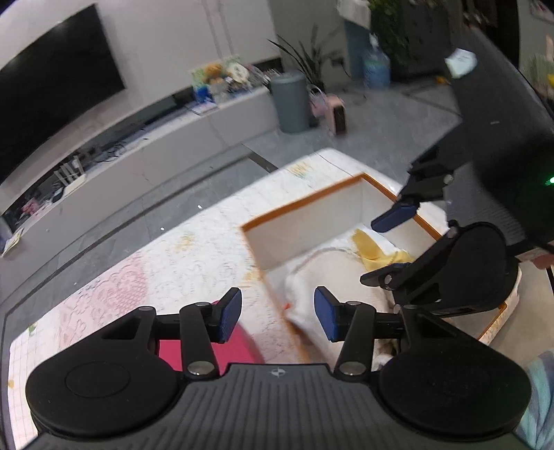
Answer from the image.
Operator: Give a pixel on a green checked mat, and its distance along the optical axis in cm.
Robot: This image doesn't seem to have a green checked mat in it.
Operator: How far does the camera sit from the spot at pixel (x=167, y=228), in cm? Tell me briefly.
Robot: About 120 centimetres.
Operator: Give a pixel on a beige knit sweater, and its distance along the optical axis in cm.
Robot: I can't find the beige knit sweater in this picture.
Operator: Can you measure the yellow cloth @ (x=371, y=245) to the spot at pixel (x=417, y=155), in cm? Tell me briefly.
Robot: roughly 116 centimetres
